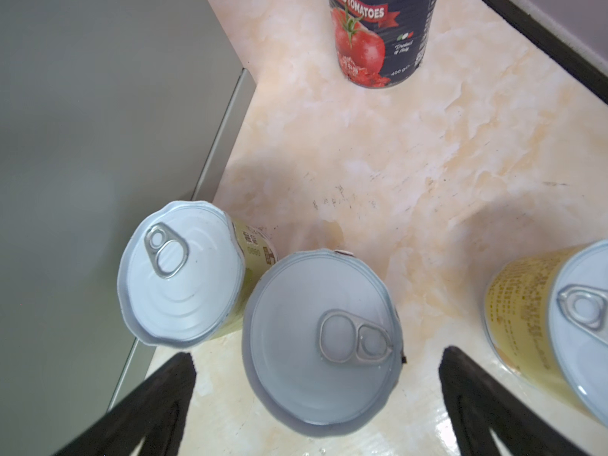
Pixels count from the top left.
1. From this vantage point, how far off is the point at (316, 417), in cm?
10.8
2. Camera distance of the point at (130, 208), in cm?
15.6
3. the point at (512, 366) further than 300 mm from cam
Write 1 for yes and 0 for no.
0
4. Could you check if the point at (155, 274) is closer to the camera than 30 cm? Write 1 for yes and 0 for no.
1
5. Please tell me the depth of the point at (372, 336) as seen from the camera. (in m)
0.109
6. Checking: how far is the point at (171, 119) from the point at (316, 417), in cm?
17.3
